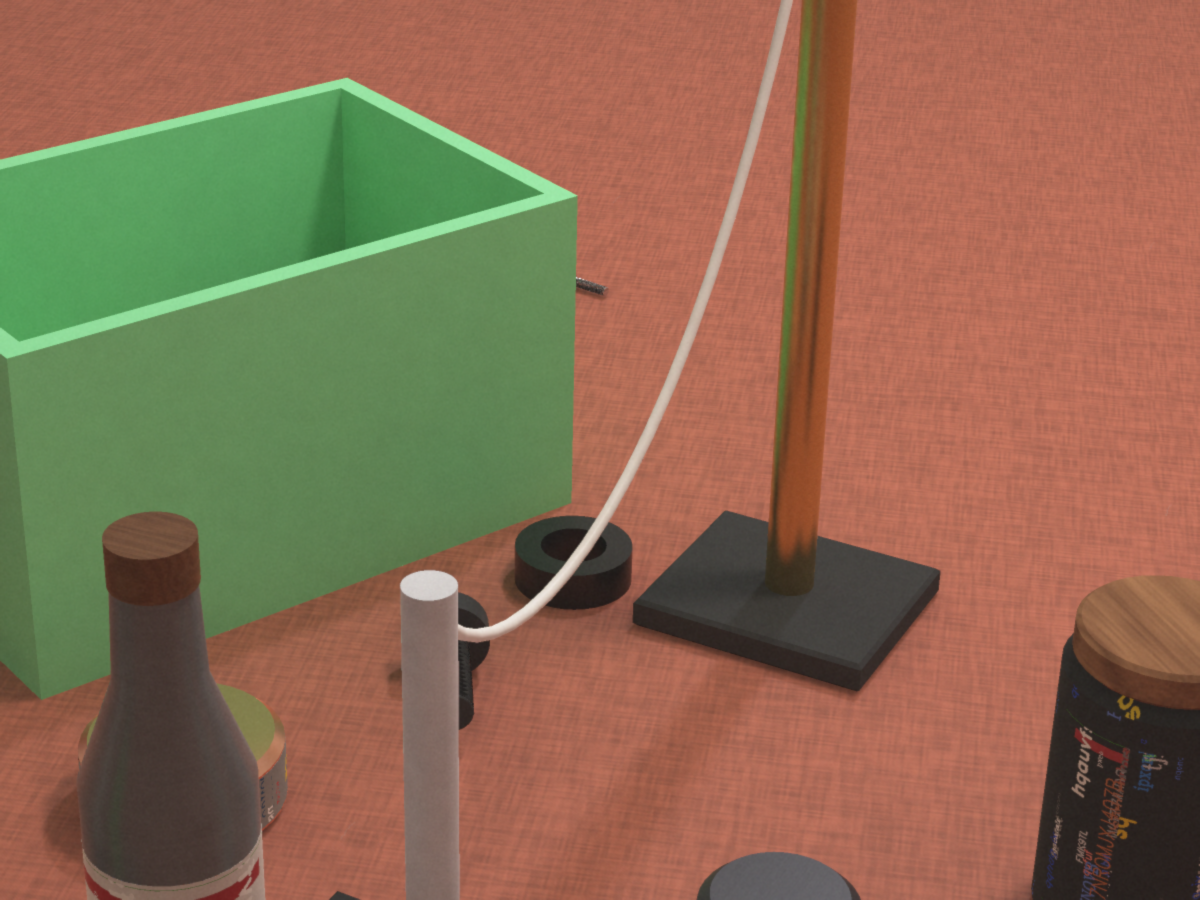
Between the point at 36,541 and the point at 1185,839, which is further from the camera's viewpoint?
the point at 36,541

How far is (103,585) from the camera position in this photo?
3.637ft

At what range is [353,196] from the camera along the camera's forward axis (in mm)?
1341

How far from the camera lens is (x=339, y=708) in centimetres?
111.1

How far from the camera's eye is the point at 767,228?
1596mm

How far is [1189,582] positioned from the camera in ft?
3.15

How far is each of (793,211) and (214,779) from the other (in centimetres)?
40.6

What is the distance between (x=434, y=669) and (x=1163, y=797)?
279 millimetres

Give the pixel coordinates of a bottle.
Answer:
(165, 737)

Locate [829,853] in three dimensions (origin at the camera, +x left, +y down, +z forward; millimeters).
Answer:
(-95, 166, 1027)

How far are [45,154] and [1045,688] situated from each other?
0.55 metres

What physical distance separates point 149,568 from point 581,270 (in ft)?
2.56

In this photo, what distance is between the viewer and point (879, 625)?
1.15 m

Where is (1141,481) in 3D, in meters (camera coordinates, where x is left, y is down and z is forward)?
(-0.285, 0.017, 1.312)

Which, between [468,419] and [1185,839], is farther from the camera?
[468,419]

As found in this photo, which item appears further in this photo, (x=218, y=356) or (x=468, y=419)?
(x=468, y=419)

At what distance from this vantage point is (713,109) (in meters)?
1.78

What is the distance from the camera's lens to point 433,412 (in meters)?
1.19
